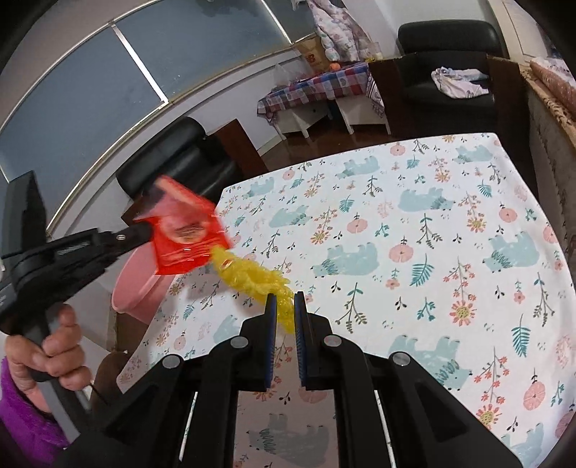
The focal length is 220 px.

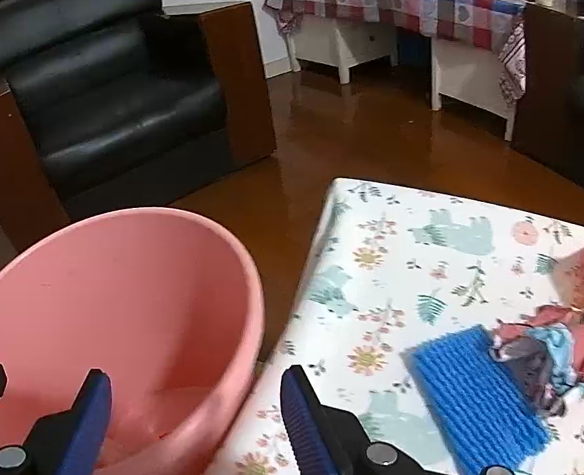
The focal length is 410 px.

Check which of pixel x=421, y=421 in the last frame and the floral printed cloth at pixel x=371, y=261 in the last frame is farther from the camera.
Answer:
Looks like the floral printed cloth at pixel x=371, y=261 in the last frame.
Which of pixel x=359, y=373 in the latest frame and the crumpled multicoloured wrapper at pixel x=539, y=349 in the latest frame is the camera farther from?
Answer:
Pixel x=359, y=373 in the latest frame is further away.
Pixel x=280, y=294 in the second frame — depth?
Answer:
I'd say 94.5 centimetres.
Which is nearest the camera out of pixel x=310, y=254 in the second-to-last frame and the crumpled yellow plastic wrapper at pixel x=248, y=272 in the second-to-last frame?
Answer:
That's the crumpled yellow plastic wrapper at pixel x=248, y=272 in the second-to-last frame.
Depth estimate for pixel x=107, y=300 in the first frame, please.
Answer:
Approximately 147.6 centimetres.
